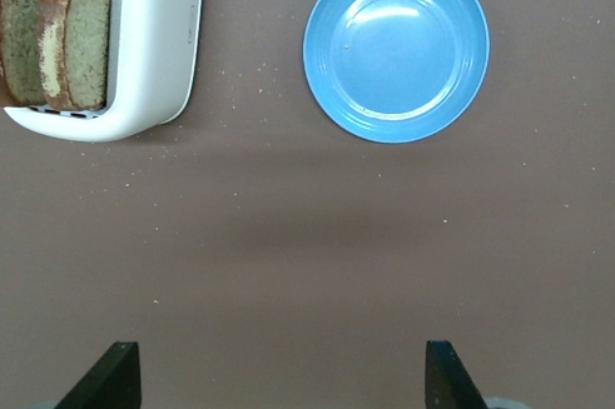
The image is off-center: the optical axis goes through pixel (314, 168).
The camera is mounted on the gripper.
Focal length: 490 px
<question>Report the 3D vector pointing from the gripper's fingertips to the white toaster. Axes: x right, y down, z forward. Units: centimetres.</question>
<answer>(-12.0, -19.8, 22.8)</answer>
